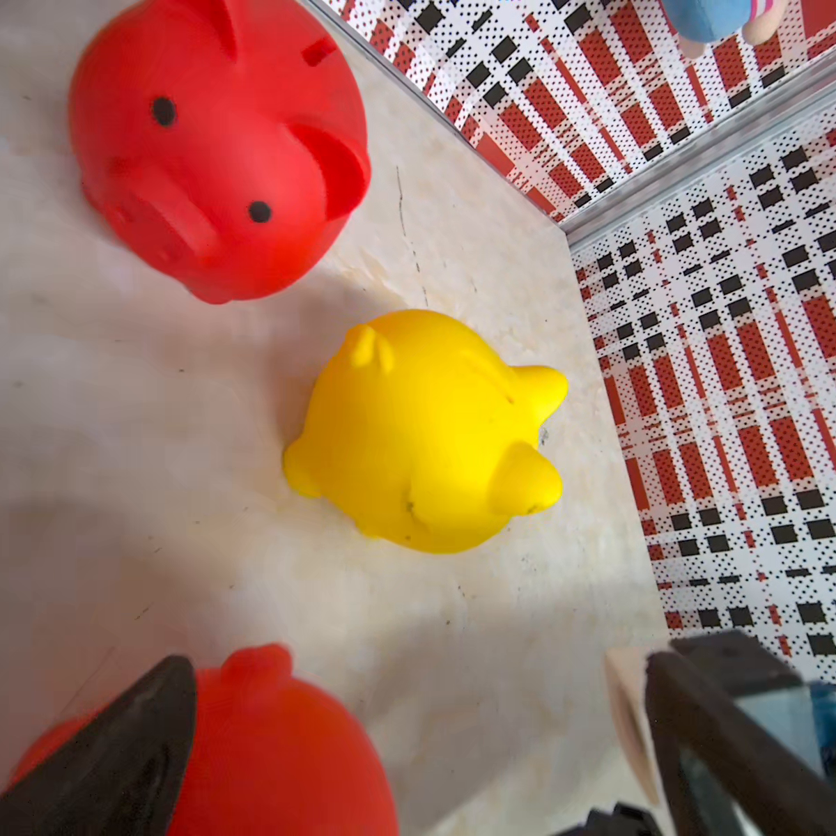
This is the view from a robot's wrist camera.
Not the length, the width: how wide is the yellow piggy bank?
roughly 4.5 in
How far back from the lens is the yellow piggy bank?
roughly 7.5 in
